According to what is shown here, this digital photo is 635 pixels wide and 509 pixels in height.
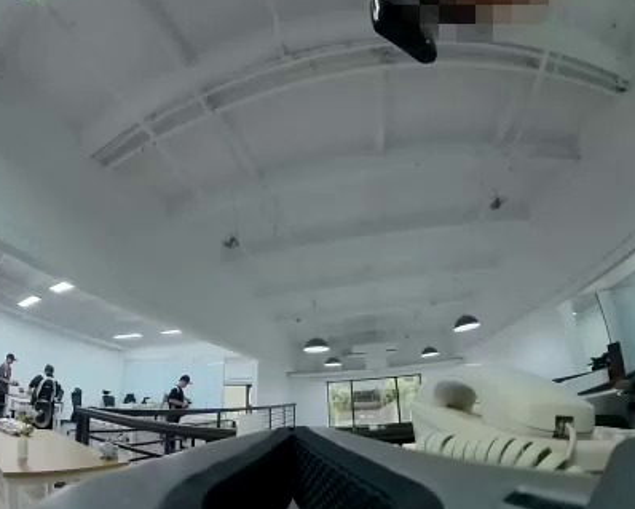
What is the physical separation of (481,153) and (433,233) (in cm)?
159.4

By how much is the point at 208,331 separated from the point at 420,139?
4.196 meters

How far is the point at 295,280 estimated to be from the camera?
16.582ft

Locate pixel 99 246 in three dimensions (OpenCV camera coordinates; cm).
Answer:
(-241.1, -21.7, 212.9)

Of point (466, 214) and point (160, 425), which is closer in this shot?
point (160, 425)

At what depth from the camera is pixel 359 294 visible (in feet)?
18.074

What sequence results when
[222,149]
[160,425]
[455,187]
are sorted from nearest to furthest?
[160,425], [222,149], [455,187]

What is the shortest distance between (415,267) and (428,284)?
751 mm

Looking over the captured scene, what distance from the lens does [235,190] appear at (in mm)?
3026

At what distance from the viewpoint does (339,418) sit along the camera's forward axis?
21.209ft

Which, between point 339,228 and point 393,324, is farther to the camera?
point 393,324

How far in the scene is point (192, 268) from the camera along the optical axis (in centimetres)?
357.5

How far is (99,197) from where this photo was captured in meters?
2.129

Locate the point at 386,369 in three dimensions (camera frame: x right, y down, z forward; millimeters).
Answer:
(2227, 3442, 6813)

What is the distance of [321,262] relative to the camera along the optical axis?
4.641m

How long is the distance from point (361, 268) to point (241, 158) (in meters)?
3.112

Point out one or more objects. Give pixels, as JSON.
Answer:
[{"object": "telephone", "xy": [517, 423]}]

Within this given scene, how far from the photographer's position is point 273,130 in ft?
8.091
